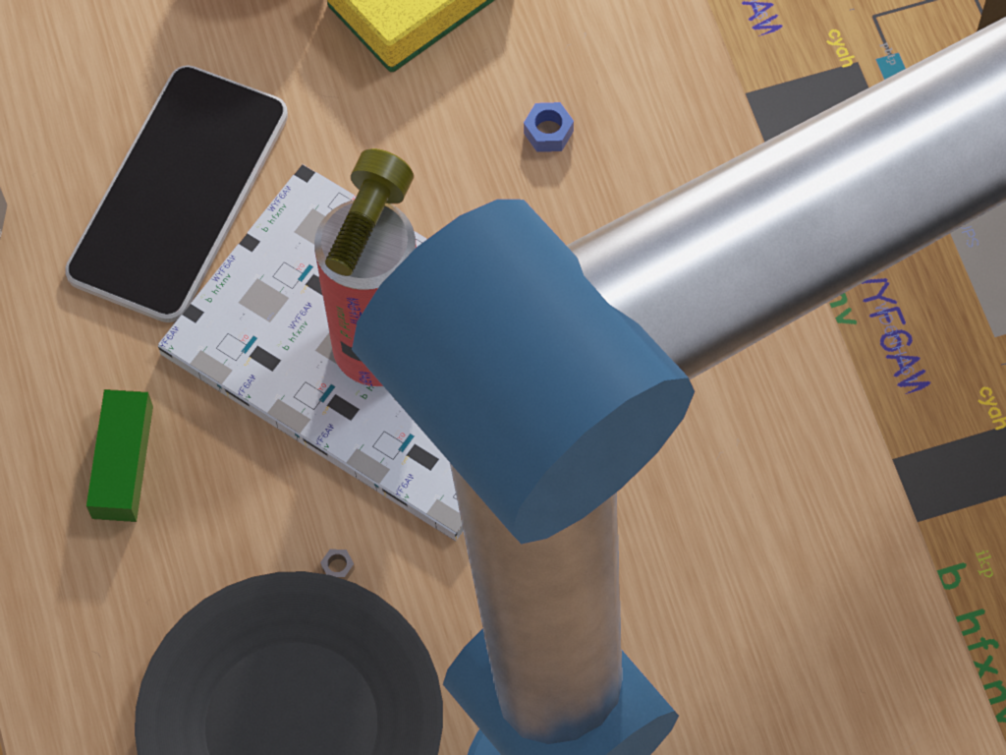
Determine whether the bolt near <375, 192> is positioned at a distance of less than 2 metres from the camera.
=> Yep.
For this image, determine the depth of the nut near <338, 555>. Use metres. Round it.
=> 1.4 metres.
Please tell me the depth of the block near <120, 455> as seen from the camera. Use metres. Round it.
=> I'd estimate 1.4 metres.
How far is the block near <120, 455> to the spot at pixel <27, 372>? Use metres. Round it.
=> Around 0.1 metres, point to point.
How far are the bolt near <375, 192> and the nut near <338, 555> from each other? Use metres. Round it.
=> It comes to 0.2 metres.
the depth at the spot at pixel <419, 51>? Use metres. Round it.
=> It's 1.5 metres away.
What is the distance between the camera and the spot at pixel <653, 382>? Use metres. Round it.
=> 0.8 metres from the camera.
